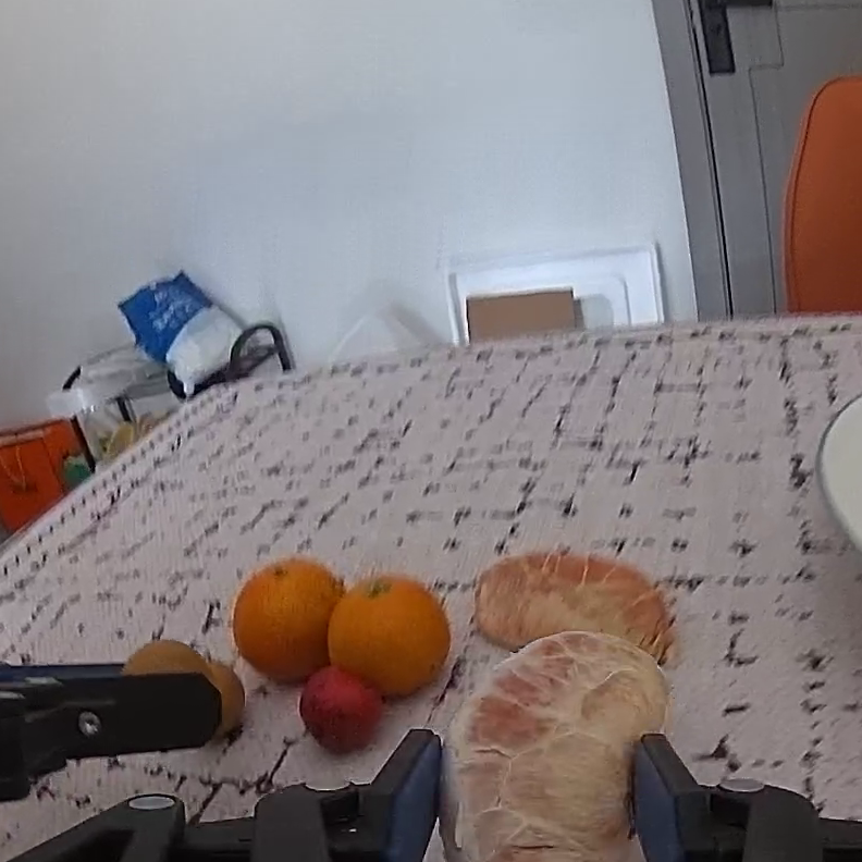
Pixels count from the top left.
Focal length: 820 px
estimated width of the tiny orange fruit located at x=388, y=628 (metres) ... 0.04
depth to the tiny orange fruit located at x=388, y=628 (metres) ... 0.24
